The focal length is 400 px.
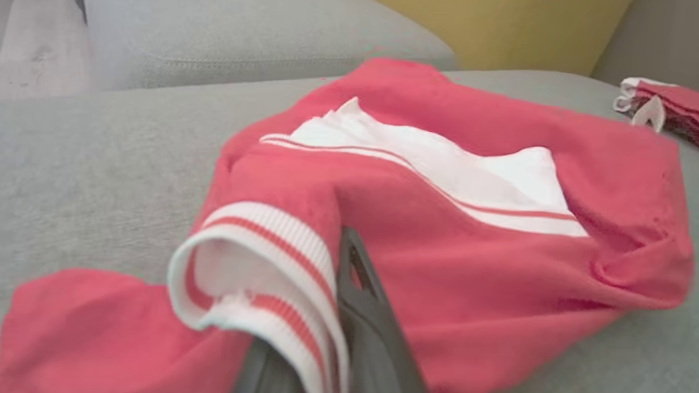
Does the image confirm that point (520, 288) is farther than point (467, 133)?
No

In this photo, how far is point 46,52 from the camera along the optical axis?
117.8 centimetres

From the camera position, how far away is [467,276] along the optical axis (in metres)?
0.14

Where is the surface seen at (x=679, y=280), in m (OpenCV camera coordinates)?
(0.142, 0.036, 0.173)

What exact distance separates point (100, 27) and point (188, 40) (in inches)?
8.60

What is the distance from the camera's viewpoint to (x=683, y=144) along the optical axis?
0.41 m

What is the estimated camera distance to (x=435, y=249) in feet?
0.46

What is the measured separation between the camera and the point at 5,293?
0.438ft

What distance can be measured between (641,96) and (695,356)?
0.33m

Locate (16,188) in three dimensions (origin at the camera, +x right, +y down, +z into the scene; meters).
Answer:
(-0.160, -0.004, 0.178)

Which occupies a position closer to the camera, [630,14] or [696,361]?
[696,361]

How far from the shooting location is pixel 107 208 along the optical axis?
0.18 meters

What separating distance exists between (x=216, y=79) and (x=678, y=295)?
485mm

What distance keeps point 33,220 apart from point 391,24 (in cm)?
66.4

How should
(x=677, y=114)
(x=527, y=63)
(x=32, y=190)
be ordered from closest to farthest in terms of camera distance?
1. (x=32, y=190)
2. (x=677, y=114)
3. (x=527, y=63)

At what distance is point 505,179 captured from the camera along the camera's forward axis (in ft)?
0.71

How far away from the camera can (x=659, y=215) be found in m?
0.19

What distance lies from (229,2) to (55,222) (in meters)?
0.52

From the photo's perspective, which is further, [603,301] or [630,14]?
[630,14]

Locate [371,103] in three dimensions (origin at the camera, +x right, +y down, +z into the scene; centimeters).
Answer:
(1.4, -6.1, 26.2)

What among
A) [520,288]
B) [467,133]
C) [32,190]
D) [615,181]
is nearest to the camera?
[520,288]

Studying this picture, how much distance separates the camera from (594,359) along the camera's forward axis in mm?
168

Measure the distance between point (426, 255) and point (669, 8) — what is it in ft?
3.02
